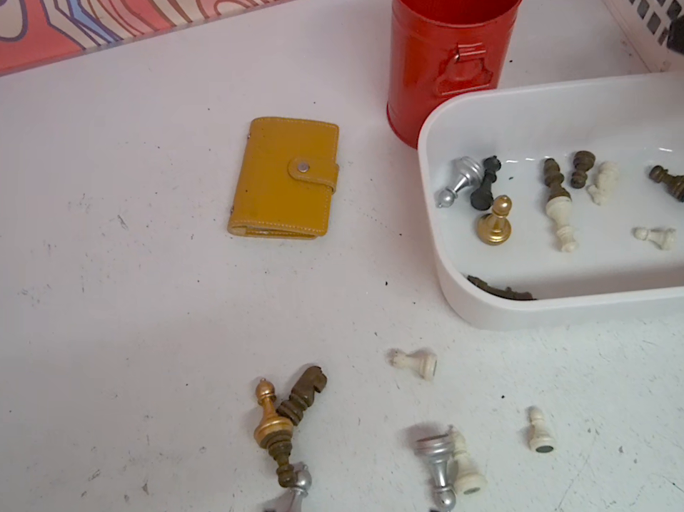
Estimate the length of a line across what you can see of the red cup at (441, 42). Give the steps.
Real size ≈ 8.2 cm
Edge pixels: (391, 41), (509, 44)
Size in the image = √((509 - 391)² + (44 - 41)²) = 118 px
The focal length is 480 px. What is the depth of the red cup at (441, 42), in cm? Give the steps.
Distance from the camera = focal length × real size / size in the image = 480 × 8.2 / 118 = 33.4 cm
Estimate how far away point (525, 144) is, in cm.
38.7
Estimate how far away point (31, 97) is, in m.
0.468
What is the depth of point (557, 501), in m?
0.289
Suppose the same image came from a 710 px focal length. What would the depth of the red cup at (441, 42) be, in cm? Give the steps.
Distance from the camera = focal length × real size / size in the image = 710 × 8.2 / 118 = 49.3 cm
